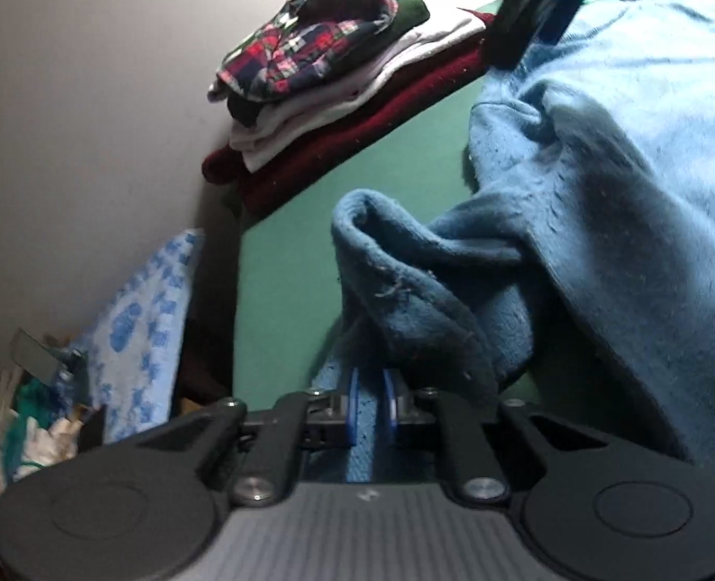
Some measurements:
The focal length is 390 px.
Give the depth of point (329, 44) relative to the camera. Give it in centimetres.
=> Approx. 27 centimetres.
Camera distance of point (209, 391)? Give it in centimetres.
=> Approx. 51 centimetres.
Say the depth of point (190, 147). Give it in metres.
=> Approx. 0.50 metres.
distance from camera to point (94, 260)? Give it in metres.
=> Approx. 0.57 metres.
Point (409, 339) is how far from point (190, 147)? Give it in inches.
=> Approx. 20 inches.
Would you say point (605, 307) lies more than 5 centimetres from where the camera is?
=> Yep.
